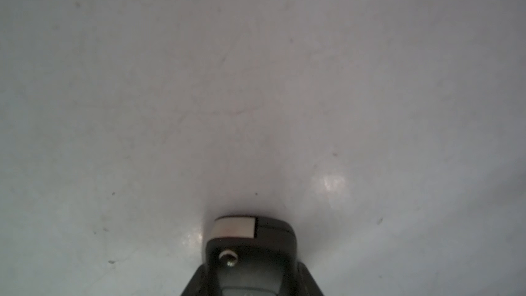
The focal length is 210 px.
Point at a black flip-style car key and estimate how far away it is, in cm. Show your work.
Position in the image: (250, 244)
Endpoints: (207, 279), (294, 279)
Size in the image = 294 − 207 = 87 px
True size ≈ 3.0 cm
Depth = focal length × true size / size in the image = 210 × 3.0 / 87 = 7.2 cm
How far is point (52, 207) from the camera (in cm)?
8.0
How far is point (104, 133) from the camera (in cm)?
6.8
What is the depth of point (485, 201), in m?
0.078
